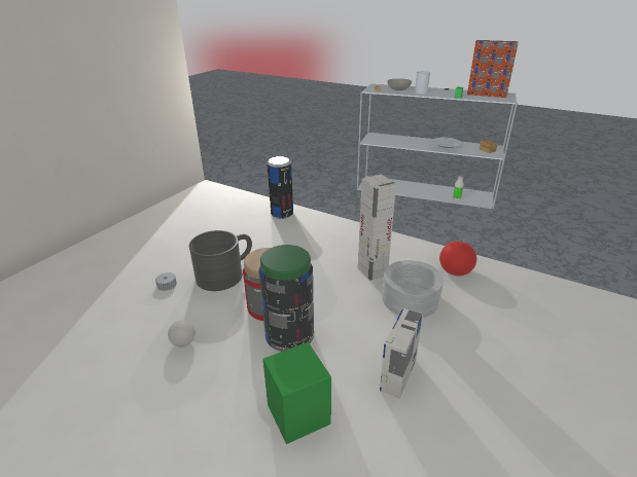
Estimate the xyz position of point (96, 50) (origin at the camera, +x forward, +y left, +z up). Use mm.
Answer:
(860, 442, 373)

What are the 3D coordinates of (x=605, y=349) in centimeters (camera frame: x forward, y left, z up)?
(65.1, -42.8, -16.5)

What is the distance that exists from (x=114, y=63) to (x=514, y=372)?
3.071 feet

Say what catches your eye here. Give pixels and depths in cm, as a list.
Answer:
- box (400, 353): 53.7 cm
- jar (287, 296): 58.8 cm
- gear (166, 281): 77.5 cm

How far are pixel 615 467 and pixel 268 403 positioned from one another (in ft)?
1.35

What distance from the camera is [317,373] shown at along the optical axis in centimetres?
50.4

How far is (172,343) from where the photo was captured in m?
0.65

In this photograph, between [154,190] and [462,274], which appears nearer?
[462,274]

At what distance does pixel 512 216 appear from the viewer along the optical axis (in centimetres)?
250.3

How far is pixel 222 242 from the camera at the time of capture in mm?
818

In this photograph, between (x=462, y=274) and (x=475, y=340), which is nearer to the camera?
(x=475, y=340)

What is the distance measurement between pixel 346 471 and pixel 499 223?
220.0 cm

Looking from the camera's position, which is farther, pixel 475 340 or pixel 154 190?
pixel 154 190

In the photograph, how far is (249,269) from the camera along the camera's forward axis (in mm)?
661

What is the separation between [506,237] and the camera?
7.554 ft

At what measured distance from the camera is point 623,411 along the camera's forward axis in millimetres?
559

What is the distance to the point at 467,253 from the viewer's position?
0.78 m

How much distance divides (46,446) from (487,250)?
6.762 feet
